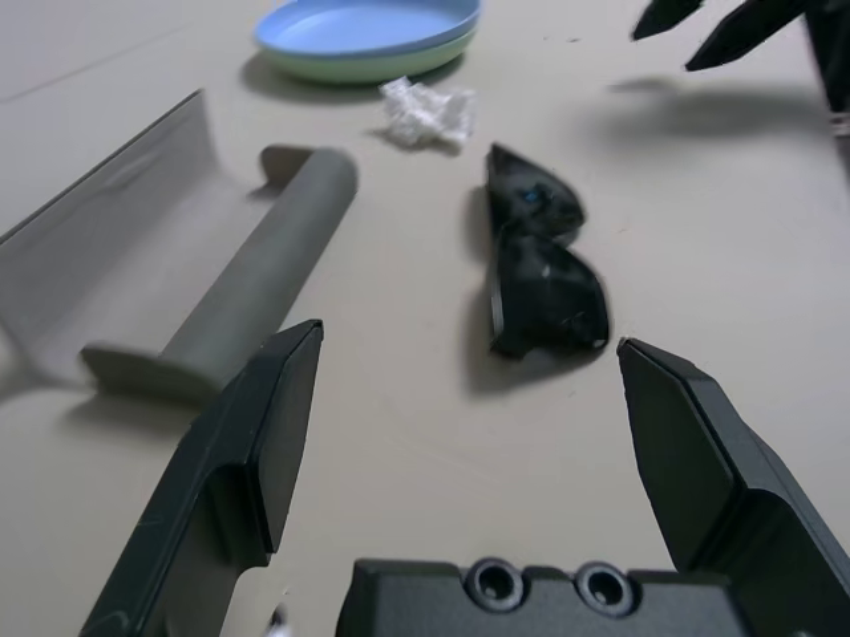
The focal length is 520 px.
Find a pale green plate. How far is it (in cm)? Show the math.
Location: (397, 60)
Edge pixels: (280, 68), (459, 54)
Apparent size = √((459 - 280)² + (68 - 54)²) = 180 px
True size ≈ 14.2 cm
Distance = focal length · true size / apparent size = 520 · 14.2 / 180 = 41.0 cm
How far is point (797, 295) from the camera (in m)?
0.23
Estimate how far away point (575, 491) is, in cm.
17.0
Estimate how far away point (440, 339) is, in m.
0.22
